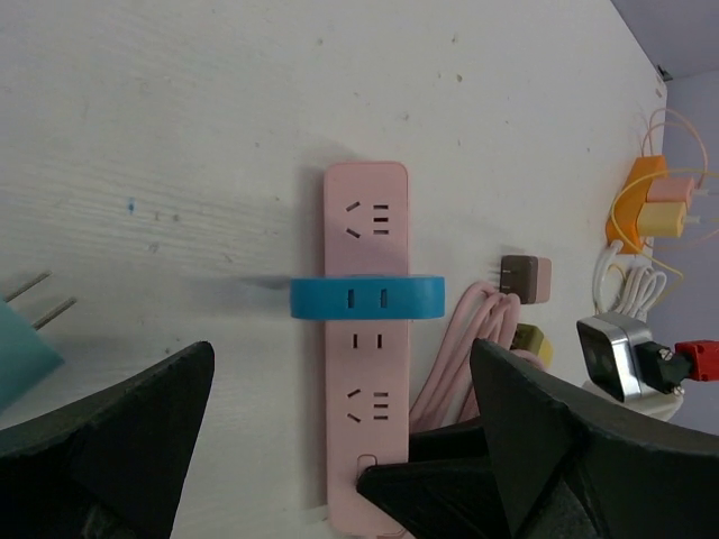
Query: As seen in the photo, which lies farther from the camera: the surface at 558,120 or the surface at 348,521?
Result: the surface at 558,120
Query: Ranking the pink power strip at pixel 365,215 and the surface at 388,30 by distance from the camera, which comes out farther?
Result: the surface at 388,30
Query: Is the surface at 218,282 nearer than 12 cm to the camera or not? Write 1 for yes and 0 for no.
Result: 0
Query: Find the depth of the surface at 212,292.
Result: 20.4 cm
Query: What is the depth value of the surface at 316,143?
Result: 23.8 cm
